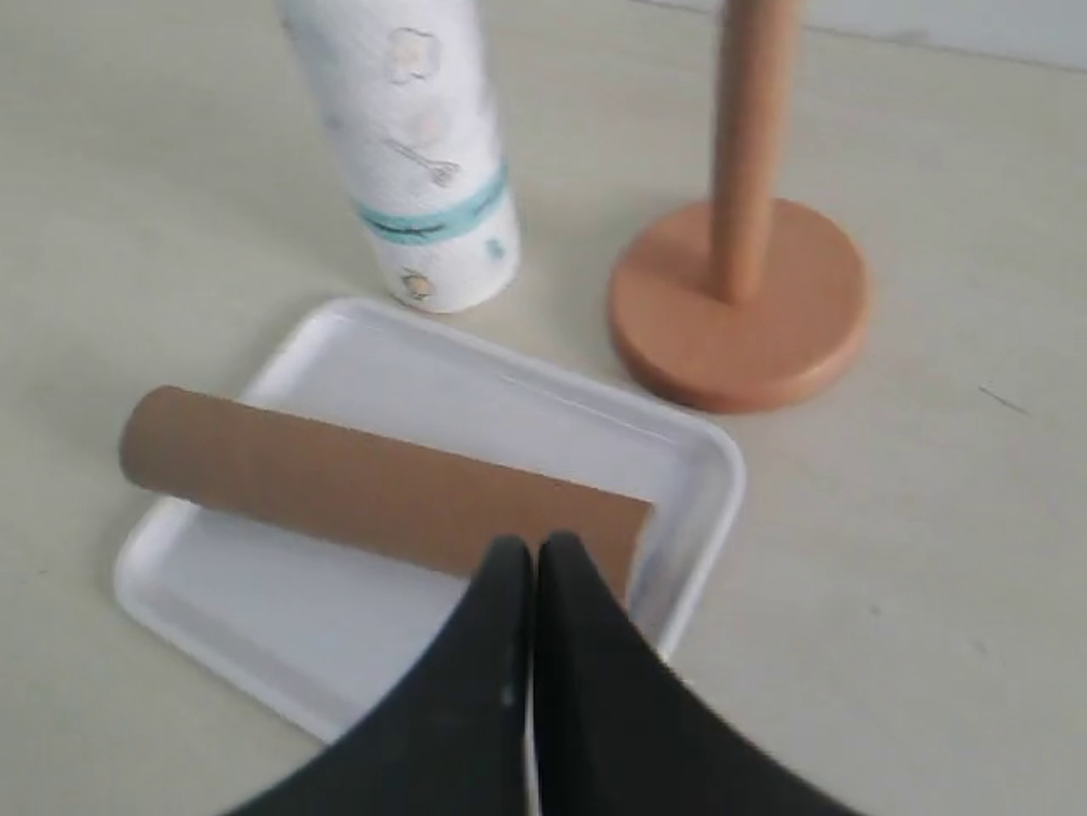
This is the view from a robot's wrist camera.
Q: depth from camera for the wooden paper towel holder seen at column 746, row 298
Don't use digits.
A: Four hundred thirteen millimetres.
